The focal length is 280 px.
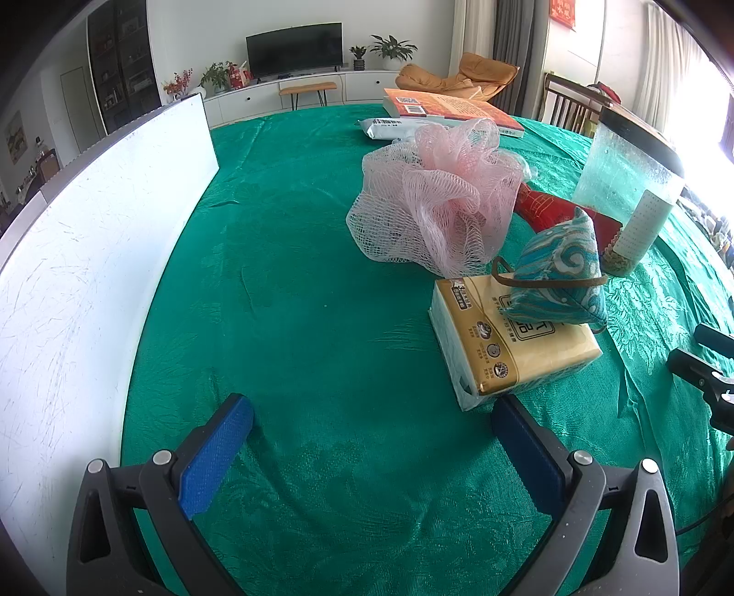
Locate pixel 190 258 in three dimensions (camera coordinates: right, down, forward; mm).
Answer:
(-128, -40, 168)

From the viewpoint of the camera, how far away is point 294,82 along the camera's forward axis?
1.81m

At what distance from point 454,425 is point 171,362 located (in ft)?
0.47

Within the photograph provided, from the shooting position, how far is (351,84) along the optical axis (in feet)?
6.32

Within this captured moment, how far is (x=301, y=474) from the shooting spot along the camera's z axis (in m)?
0.10

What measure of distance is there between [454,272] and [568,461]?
0.09m

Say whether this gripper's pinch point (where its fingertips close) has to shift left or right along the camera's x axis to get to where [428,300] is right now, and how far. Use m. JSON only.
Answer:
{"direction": "right", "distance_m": 0.030}

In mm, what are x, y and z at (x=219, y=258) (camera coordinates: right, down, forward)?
(-100, -38, 166)

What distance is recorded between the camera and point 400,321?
137mm

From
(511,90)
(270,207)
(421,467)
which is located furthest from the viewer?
(511,90)

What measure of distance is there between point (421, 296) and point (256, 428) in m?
0.10

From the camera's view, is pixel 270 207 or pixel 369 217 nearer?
pixel 369 217

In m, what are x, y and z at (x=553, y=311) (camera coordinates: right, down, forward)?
(0.070, -0.001, 0.093)

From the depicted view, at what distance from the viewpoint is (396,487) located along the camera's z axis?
9.3 cm

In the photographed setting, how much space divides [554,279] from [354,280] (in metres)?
0.10

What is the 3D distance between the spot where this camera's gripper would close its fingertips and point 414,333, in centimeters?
3.3

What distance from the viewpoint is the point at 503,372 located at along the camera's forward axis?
0.10 m

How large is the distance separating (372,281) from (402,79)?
2152 mm

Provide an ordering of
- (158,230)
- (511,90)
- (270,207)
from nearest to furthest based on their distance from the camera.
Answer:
(158,230) < (270,207) < (511,90)

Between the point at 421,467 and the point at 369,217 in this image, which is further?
the point at 369,217

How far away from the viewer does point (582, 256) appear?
7.9cm

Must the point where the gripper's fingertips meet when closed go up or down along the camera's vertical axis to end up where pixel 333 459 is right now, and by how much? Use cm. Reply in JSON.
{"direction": "down", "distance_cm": 2.1}

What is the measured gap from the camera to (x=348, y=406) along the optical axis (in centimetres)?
11.2

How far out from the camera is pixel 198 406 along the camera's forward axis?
10.9 cm

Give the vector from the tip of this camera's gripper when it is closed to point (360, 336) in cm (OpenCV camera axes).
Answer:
(-0.5, -2.5, 0.2)

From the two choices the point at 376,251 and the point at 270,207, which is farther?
the point at 270,207

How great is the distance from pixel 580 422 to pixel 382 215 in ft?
0.46
